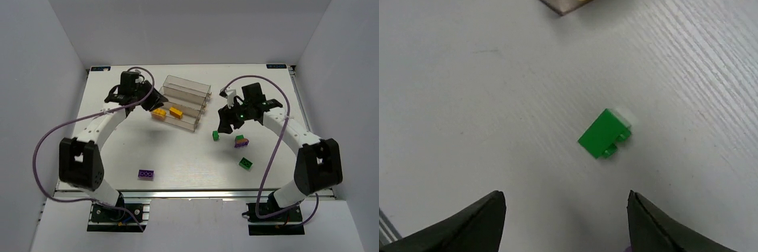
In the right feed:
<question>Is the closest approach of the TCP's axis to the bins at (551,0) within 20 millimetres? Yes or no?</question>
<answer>no</answer>
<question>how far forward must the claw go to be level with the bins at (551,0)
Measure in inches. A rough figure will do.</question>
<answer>about 5 inches</answer>
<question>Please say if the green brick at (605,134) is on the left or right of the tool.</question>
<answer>right</answer>
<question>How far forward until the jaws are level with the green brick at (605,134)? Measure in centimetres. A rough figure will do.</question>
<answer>about 7 centimetres</answer>
